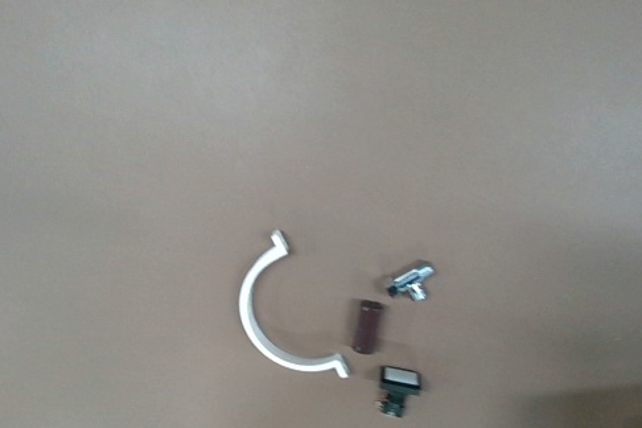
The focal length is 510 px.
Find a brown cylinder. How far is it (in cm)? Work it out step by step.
Location: (366, 326)
Endpoints: (363, 352), (372, 302)
Span in the image = sqrt((372 - 363)^2 + (352 - 302)^2) = 51 px
Real span: about 6.3 cm
Depth = focal length * real span / span in the image = 510 * 6.3 / 51 = 63.0 cm
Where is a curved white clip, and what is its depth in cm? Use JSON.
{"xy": [247, 308], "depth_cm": 63.1}
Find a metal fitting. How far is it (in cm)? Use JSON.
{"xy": [410, 280], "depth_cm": 60.0}
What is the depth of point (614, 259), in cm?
59.1
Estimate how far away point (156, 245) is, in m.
0.635
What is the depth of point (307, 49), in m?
0.560
